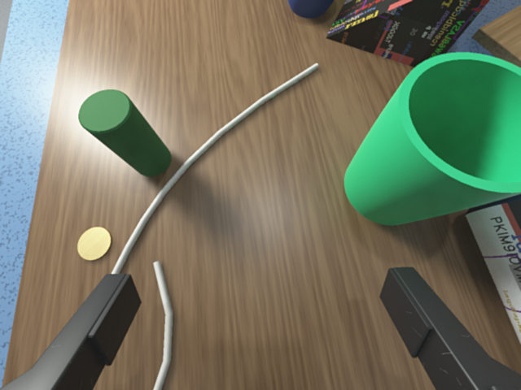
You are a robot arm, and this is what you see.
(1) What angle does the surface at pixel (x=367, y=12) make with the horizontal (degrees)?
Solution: 41
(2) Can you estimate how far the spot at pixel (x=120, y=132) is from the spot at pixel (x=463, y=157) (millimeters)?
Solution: 193
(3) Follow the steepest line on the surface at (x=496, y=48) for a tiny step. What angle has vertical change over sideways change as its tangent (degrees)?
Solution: 89
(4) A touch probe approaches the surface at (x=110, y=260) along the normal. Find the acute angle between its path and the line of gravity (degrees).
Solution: 0
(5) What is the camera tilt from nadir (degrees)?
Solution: 18
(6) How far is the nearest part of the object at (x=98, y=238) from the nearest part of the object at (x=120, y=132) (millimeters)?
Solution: 45
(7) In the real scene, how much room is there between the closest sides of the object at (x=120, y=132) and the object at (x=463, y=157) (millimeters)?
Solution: 128
